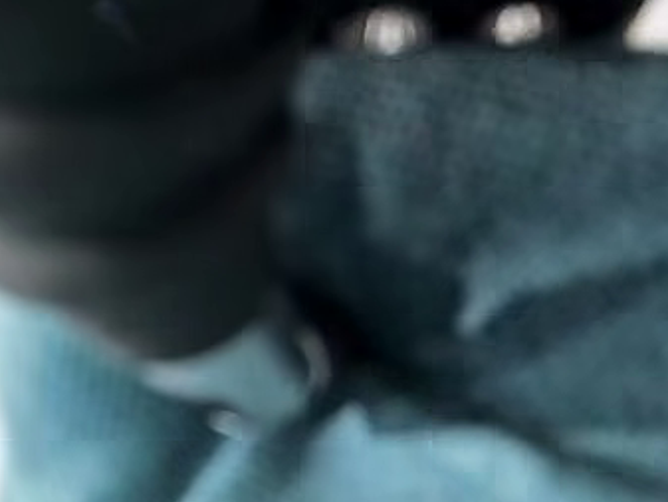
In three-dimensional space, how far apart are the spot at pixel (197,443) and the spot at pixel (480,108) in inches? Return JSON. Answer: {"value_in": 2.8}
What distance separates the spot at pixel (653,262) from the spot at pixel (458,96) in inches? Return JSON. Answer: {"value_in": 1.6}
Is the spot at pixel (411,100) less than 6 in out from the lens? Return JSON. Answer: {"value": true}
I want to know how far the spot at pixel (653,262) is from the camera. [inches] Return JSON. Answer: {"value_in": 3.7}
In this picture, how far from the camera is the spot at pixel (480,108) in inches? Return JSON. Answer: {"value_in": 3.7}
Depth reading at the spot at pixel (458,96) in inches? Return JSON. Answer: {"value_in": 3.7}
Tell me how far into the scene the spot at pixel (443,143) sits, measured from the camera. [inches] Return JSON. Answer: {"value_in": 3.7}
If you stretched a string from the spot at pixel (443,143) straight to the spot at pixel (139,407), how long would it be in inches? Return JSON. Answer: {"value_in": 2.5}
